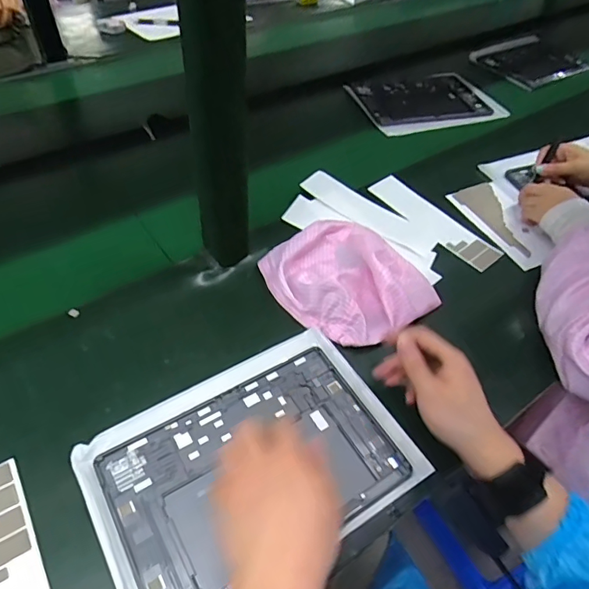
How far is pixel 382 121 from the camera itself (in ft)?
2.949

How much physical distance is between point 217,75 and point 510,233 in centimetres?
49.1

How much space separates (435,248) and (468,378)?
0.278m

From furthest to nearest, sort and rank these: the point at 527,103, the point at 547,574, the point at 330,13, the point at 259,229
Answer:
1. the point at 330,13
2. the point at 527,103
3. the point at 259,229
4. the point at 547,574

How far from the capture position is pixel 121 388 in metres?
0.483

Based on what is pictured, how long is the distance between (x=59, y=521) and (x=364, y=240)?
0.456 m

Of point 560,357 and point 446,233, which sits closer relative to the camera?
point 560,357

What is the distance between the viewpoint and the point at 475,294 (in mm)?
627

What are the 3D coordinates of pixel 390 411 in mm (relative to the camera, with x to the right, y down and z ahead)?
(101, 122, 481)

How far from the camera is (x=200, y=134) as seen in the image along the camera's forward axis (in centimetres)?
47.7

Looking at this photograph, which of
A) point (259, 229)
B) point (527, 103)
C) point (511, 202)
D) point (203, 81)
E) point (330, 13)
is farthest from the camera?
point (330, 13)

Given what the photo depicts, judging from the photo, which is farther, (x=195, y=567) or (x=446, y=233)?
(x=446, y=233)

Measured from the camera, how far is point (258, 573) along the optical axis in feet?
0.936

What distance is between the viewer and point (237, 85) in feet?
1.460

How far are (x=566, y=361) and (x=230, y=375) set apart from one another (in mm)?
365

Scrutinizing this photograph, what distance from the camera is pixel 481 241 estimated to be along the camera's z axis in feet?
2.249

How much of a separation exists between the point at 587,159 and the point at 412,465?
0.595m

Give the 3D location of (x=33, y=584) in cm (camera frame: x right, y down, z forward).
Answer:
(-20.9, 23.2, 36.9)

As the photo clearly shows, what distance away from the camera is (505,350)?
0.600 m

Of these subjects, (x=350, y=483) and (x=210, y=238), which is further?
(x=210, y=238)

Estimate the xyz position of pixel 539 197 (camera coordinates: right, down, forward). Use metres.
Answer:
(0.361, -0.143, 0.679)

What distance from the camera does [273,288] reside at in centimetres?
56.7

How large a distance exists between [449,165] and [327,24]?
0.862 meters
